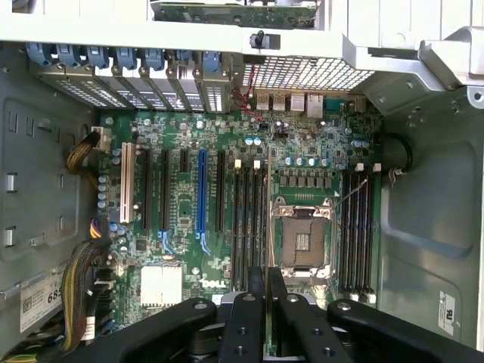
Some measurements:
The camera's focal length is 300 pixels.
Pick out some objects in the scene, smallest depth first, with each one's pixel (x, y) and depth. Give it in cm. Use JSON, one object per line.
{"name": "black cable bundle", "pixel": [74, 289], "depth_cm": 25.0}
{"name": "black cable bundle", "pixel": [78, 154], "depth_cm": 26.2}
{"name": "green circuit board", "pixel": [263, 17], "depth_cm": 29.4}
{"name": "white expansion slot", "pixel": [128, 149], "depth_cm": 31.8}
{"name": "black memory slot", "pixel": [146, 215], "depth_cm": 32.7}
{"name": "black memory slot", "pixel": [184, 153], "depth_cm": 32.8}
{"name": "black memory slot", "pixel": [165, 178], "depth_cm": 32.9}
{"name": "black memory slot", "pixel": [221, 155], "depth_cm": 33.1}
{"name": "blue expansion slot", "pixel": [203, 159], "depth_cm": 33.1}
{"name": "black memory slot", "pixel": [246, 171], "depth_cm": 33.5}
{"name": "green circuit board", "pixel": [301, 160], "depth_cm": 33.5}
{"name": "black memory slot", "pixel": [255, 173], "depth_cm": 33.6}
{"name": "black memory slot", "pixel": [237, 187], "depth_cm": 33.7}
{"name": "black memory slot", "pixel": [261, 235], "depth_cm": 33.9}
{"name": "black memory slot", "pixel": [370, 184], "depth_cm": 34.4}
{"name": "black memory slot", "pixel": [353, 200], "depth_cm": 34.5}
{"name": "black memory slot", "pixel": [344, 255], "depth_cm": 34.5}

